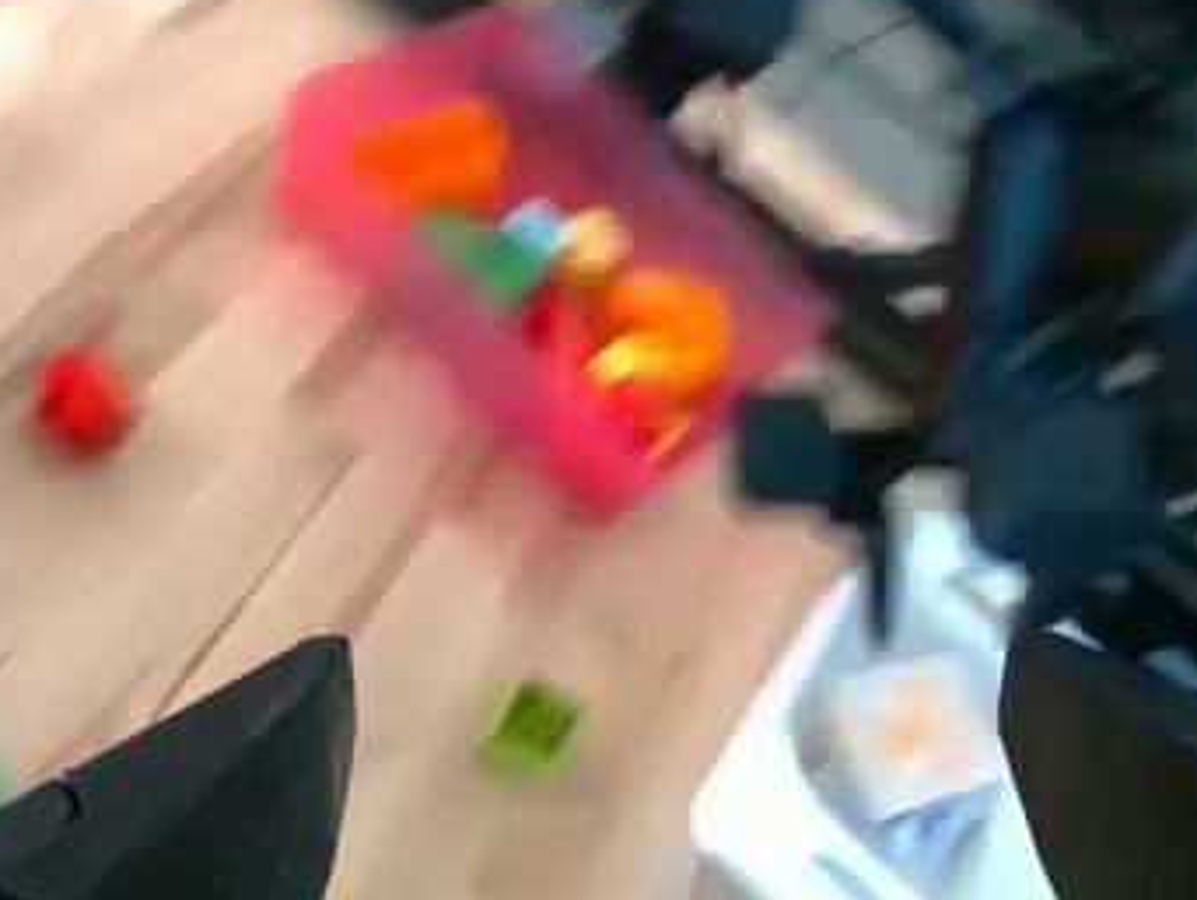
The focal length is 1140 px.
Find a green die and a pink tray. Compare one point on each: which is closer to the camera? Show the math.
Green die: pixel (526, 747), depth ≈ 45.9 cm
Pink tray: pixel (596, 159), depth ≈ 67.6 cm
Depths: 45.9 < 67.6
Closer to the camera: green die
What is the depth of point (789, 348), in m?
0.619
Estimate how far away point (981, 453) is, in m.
0.349
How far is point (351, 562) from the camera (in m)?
0.482
